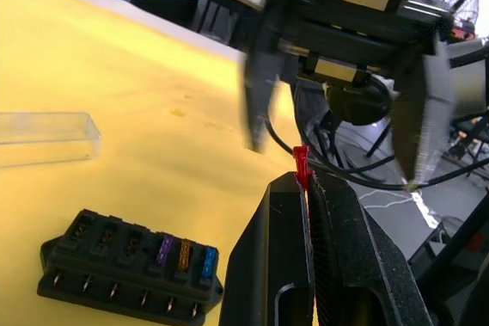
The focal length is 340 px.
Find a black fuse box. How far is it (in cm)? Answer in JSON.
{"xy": [129, 269], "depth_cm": 18.1}
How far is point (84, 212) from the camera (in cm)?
19.2
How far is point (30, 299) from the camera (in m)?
0.178
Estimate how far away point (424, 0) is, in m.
0.125
